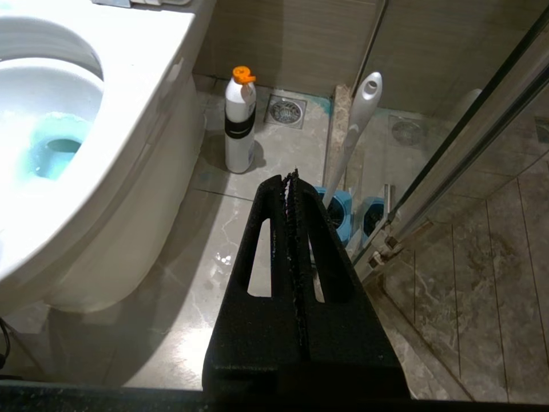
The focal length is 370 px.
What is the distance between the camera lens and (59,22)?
18.63 inches

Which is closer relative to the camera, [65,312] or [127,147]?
[127,147]

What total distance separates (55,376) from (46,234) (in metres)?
0.441

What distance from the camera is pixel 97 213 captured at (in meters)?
0.391

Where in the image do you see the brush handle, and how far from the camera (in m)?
(359, 126), 0.459 m

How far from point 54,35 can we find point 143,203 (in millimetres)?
284

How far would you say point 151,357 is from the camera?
65.6 centimetres

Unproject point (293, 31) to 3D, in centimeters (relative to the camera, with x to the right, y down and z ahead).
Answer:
(4.0, -40.3, 85.4)

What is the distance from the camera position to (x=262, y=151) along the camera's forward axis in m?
0.904

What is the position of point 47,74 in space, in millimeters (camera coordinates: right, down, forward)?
(-344, -200, 531)

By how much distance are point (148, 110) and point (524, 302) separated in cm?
79.6

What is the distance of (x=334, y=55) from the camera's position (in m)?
0.892

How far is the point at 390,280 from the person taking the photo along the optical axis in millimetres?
755

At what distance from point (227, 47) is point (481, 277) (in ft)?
2.540

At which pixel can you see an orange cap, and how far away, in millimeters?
[241, 74], 644 millimeters

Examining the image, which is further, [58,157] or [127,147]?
[58,157]

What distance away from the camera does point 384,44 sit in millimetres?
791

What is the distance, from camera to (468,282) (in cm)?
77.4

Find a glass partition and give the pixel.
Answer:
(458, 155)

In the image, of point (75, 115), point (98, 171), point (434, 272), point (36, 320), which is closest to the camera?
point (98, 171)
